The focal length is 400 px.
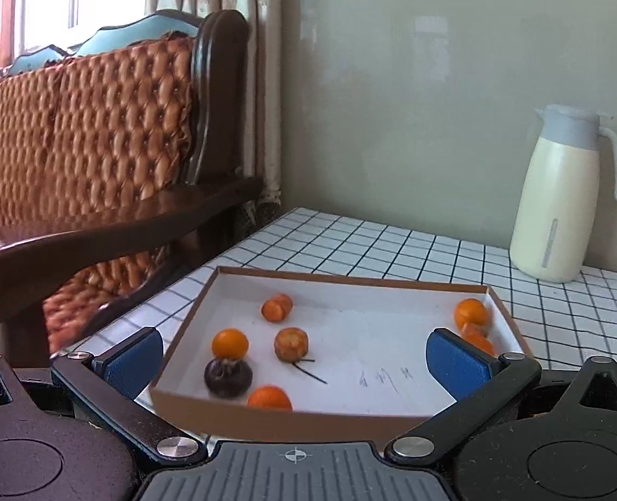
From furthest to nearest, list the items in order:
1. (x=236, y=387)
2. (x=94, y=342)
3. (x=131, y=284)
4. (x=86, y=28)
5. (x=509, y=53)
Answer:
(x=86, y=28)
(x=131, y=284)
(x=509, y=53)
(x=94, y=342)
(x=236, y=387)

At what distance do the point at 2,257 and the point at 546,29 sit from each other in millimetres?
850

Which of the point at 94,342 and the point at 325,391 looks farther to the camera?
the point at 94,342

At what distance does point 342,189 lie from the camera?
80.3 cm

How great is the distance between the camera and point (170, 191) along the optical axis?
25.94 inches

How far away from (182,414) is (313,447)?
0.256 metres

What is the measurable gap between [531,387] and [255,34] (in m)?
0.790

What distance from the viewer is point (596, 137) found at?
47.0 centimetres

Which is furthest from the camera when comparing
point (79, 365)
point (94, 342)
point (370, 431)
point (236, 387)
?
point (94, 342)

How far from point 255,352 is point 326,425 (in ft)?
0.449

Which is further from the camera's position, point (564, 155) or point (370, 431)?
point (564, 155)

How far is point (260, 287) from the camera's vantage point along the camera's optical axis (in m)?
0.464

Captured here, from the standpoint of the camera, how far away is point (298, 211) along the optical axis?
0.794m

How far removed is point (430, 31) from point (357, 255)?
426 mm

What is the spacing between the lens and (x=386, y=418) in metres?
0.269

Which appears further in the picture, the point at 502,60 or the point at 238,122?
the point at 238,122

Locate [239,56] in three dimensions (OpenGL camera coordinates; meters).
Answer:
(-0.131, 0.374, -0.704)

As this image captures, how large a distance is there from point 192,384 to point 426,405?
8.27 inches

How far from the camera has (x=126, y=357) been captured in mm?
105

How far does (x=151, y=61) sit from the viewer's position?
68.2 cm

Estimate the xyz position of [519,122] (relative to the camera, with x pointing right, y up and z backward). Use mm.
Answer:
(373, 222, -612)

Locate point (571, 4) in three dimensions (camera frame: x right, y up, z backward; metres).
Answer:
(0.464, 0.421, -0.488)

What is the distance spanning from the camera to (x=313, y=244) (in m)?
0.656
